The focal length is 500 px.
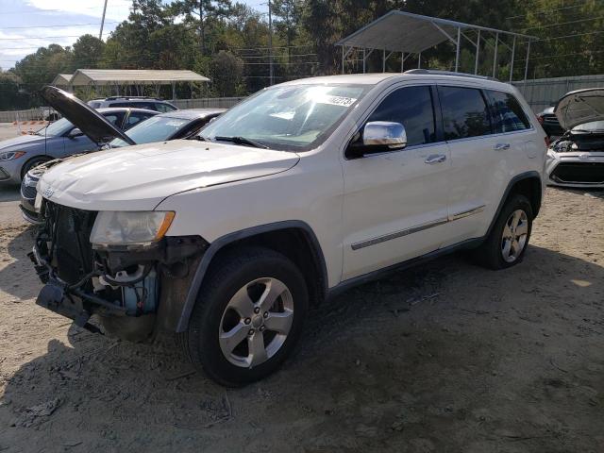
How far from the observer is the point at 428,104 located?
4.08m

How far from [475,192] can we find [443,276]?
3.19ft

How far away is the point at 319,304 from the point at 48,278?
176 centimetres

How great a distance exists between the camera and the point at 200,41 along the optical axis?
56.9 metres

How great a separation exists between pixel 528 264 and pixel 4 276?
5.38m

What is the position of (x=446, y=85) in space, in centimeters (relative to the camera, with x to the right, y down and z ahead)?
(123, -120, 429)

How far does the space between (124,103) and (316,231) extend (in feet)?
41.6

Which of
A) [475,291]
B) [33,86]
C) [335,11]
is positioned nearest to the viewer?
[475,291]

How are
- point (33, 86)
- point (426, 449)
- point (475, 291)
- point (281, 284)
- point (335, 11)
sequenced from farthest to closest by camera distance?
point (33, 86)
point (335, 11)
point (475, 291)
point (281, 284)
point (426, 449)

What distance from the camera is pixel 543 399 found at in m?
3.01

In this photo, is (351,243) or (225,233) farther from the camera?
(351,243)

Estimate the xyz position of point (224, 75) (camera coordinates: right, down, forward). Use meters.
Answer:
(-6.84, -13.23, 44.25)

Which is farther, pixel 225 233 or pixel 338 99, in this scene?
pixel 338 99

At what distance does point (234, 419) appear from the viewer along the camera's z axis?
9.31ft

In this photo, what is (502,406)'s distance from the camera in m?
2.94

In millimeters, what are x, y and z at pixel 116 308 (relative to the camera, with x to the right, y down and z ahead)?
(-1006, 443, 2732)

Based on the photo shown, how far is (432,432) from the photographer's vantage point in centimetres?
272

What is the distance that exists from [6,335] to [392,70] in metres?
33.7

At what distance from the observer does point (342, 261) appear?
11.1 ft

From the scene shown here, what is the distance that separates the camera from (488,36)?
98.8 ft

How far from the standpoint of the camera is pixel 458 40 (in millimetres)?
16172

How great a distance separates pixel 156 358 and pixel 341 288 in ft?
4.49

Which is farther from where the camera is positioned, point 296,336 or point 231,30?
point 231,30
